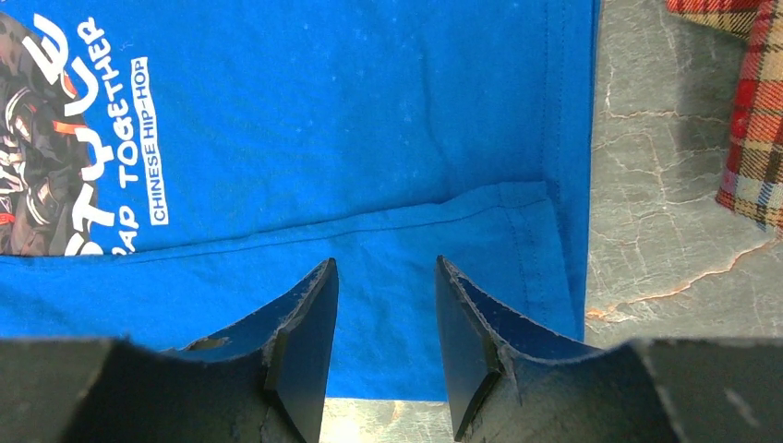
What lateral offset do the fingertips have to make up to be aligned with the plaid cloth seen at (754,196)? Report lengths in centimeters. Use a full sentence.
With respect to the gripper tips, the lateral displacement of the plaid cloth seen at (754,196) is 11.3 cm right.
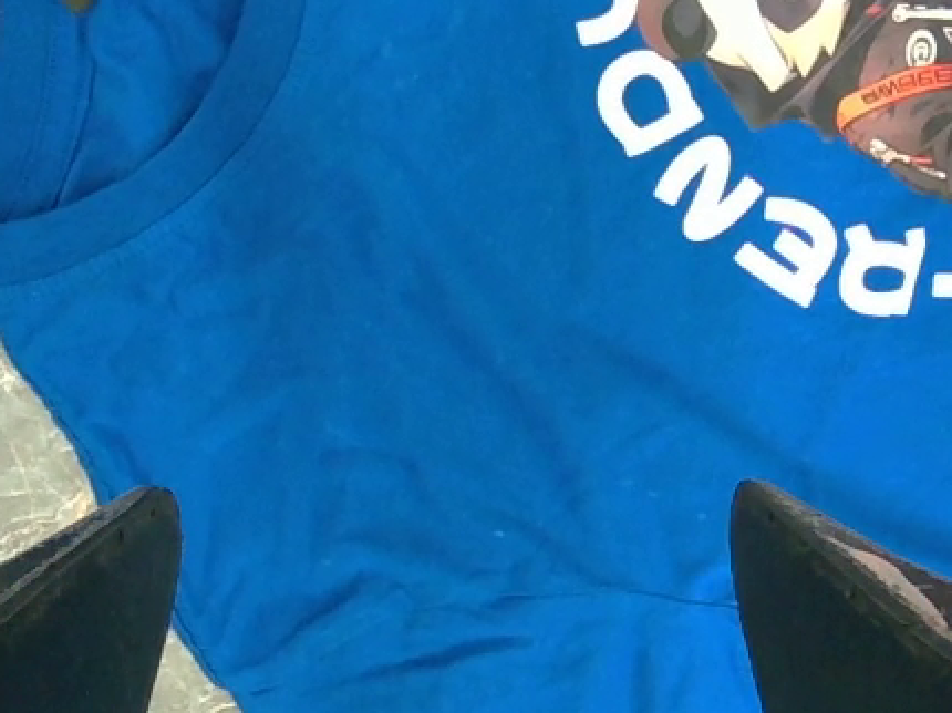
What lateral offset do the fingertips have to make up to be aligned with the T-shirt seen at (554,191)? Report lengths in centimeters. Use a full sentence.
With respect to the gripper tips, the lateral displacement of the T-shirt seen at (554,191) is 3.0 cm right.
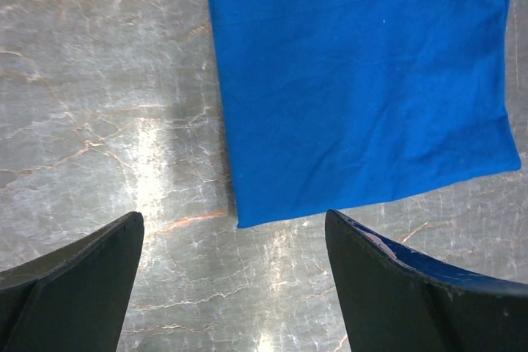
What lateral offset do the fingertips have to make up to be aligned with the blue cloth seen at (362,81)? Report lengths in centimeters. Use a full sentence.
With respect to the gripper tips, the lateral displacement of the blue cloth seen at (362,81) is 11.6 cm right.
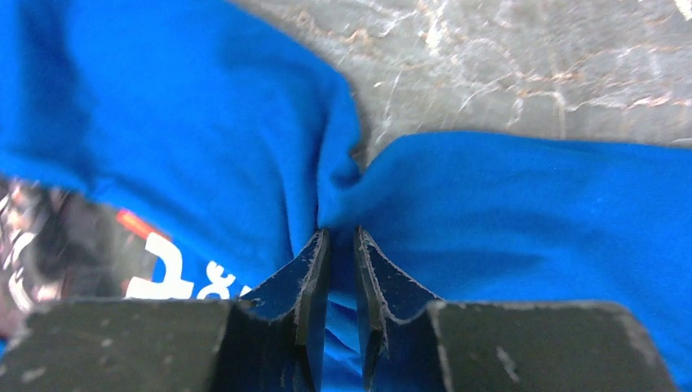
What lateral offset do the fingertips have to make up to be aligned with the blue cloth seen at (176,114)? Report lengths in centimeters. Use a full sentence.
With respect to the gripper tips, the lateral displacement of the blue cloth seen at (176,114) is 6.6 cm left.
